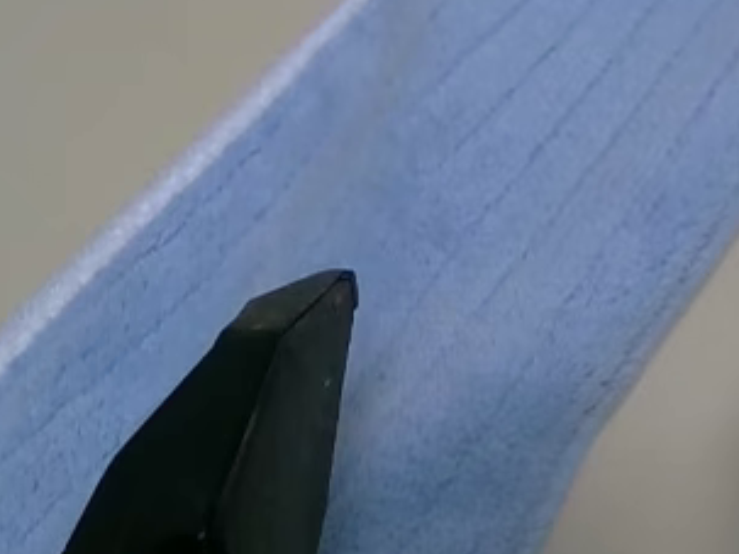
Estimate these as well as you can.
### how far away is the spot at pixel (69, 84) from the camera in this shot
[metres] Roughly is fine.
0.21

### The spot at pixel (242, 401) is how far from the spot at pixel (84, 247), in metres? Roughly is fine.
0.11

### What distance is the spot at pixel (25, 42) from the camera at, in metres? Roughly is fine.
0.22

### How far is the spot at pixel (242, 401) from where the picture was taken, in metres? Roughly is fine.
0.09

### How far is the spot at pixel (69, 84) to the spot at pixel (337, 111), in metres? Roughly is fine.
0.06

